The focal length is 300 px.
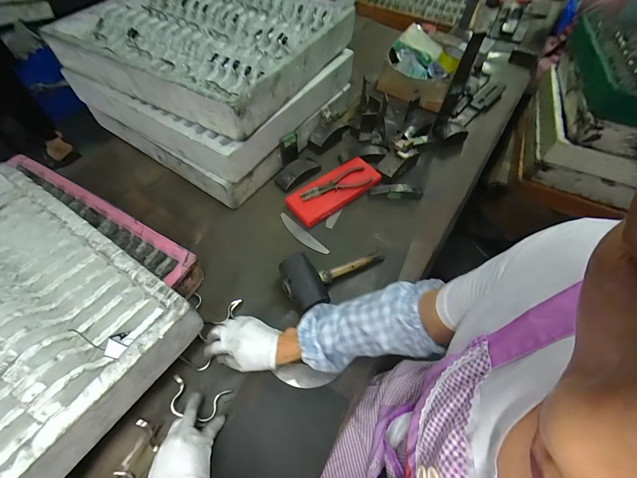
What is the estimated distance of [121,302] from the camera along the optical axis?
1.520 feet

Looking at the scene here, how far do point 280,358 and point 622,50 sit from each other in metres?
1.59

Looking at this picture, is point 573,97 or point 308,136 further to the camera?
point 573,97

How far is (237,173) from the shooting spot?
661 millimetres

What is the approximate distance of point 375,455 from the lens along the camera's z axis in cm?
48.1

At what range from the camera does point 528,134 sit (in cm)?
123.0

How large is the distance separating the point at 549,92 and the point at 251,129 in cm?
138.6

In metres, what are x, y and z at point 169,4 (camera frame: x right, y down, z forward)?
(-0.401, -0.630, 0.819)

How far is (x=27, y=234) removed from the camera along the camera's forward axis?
53.1cm

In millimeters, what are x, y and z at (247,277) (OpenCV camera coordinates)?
(-162, 87, 680)

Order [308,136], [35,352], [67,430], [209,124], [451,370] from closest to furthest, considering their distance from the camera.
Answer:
1. [451,370]
2. [67,430]
3. [35,352]
4. [209,124]
5. [308,136]

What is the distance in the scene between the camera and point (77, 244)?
52.6cm

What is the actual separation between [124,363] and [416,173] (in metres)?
0.83

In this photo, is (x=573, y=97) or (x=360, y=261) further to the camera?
(x=573, y=97)

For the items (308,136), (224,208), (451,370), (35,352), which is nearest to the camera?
(451,370)

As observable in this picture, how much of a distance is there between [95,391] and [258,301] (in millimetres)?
316

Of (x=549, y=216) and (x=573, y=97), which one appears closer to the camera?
(x=573, y=97)

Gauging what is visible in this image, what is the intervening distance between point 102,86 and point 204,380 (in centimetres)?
71.1

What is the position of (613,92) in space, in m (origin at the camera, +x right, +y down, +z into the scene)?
(0.851, -0.422, 0.858)

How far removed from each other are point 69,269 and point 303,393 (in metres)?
0.45

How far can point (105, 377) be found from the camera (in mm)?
366

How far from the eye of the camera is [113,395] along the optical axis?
375 mm

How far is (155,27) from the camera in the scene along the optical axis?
70.9 cm
